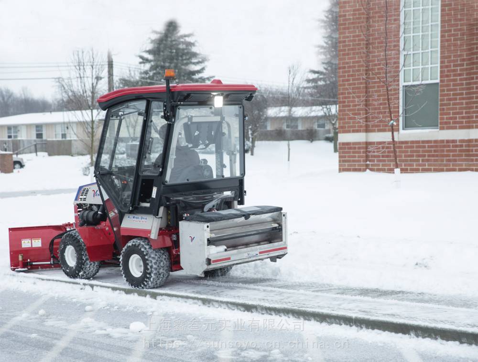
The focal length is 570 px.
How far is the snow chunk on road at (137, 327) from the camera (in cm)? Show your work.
Opposite edges: (129, 327), (146, 327)
True size ≈ 17.8 cm
Size in the image = 146 - 129 = 17 px
Distance from the camera = focal length * true size / size in the image = 570 * 17.8 / 17 = 596.8 cm
